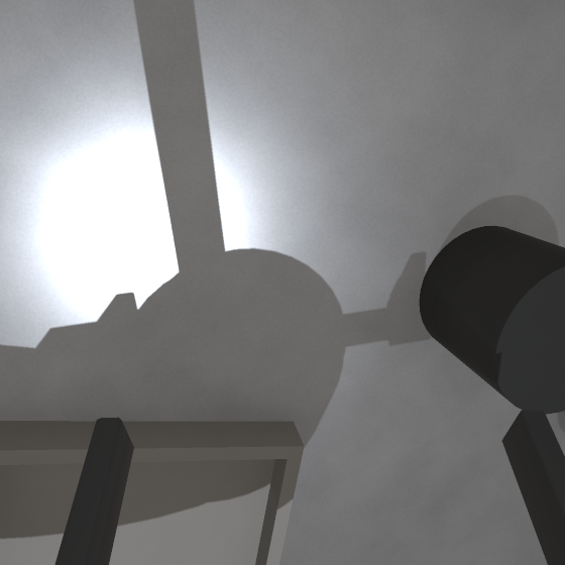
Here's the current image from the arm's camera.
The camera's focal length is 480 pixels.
Input: As seen in the photo, which lies farther from the camera: the cylinder @ [501, 312] or pixel [88, 390]?
Output: Looking at the cylinder @ [501, 312] and pixel [88, 390], the one further back is pixel [88, 390].
Input: Is it pixel [521, 373] or pixel [199, 496] that's closer to the camera?
Output: Between pixel [521, 373] and pixel [199, 496], the lens is nearest to pixel [521, 373].
Input: Need depth of pixel [538, 325] from the camera. [meters]
Output: Pixel [538, 325] sits 0.148 m from the camera.
Input: Does pixel [428, 336] fall at a range of less than 0.093 m from the camera? Reply YES or NO.
Output: NO
